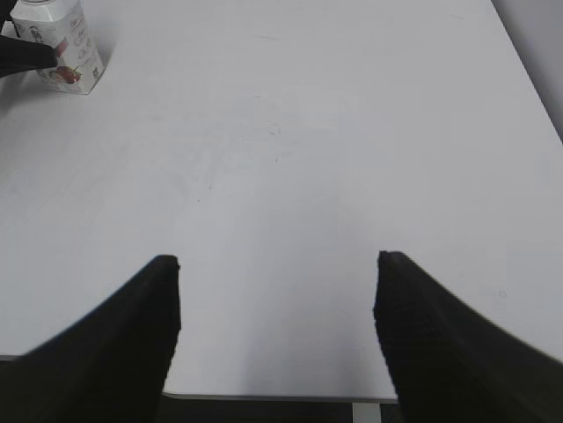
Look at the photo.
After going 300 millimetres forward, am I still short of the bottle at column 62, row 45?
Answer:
yes
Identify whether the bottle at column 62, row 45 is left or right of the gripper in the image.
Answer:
left
